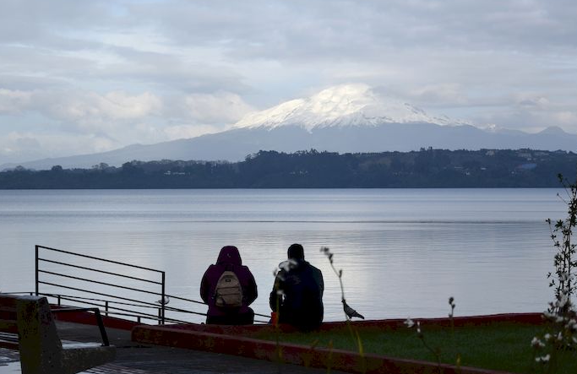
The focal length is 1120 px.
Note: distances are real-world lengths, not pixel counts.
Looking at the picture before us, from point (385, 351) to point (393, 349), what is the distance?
0.83ft

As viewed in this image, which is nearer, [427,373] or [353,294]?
[427,373]

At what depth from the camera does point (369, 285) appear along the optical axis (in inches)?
1902

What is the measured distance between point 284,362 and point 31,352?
3.34 m

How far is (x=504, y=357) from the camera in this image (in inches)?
453

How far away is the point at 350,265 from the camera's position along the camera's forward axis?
59366 mm

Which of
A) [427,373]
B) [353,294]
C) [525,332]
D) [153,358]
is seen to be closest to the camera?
[427,373]

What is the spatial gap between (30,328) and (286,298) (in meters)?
5.75

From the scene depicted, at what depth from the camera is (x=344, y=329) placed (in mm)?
14535

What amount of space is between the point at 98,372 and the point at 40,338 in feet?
8.18

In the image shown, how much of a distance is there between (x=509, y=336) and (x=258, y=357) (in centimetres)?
358

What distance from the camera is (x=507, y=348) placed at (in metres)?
12.3

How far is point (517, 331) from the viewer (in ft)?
46.8

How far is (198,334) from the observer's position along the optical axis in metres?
12.4

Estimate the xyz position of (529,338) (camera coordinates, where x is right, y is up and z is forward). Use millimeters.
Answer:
(2826, -1776, 13306)

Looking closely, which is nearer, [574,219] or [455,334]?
[574,219]

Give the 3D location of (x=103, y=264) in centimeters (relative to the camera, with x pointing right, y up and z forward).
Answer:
(-983, -413, 5957)

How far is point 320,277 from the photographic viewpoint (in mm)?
13910

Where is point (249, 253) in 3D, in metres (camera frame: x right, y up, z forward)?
(-2.32, -3.98, 67.13)

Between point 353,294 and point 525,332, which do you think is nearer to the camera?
point 525,332

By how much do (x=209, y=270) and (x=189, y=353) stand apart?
8.01 feet

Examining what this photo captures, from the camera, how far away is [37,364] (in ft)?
27.9

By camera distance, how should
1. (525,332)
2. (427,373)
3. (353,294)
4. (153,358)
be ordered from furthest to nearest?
(353,294) > (525,332) > (153,358) > (427,373)
